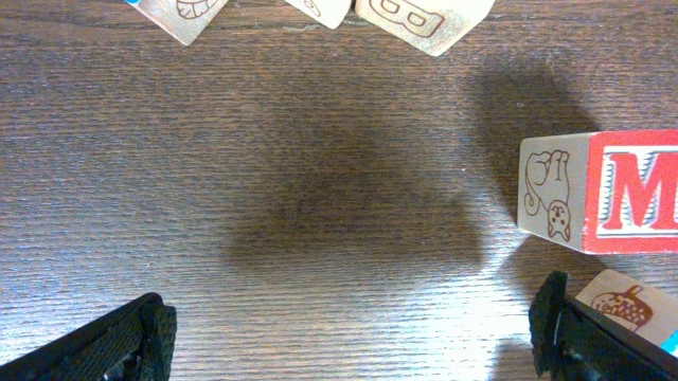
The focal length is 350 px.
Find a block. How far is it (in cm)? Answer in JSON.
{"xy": [599, 176], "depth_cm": 8.3}
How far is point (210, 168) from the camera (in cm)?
11.1
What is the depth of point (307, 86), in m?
0.109
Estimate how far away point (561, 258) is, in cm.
11.8
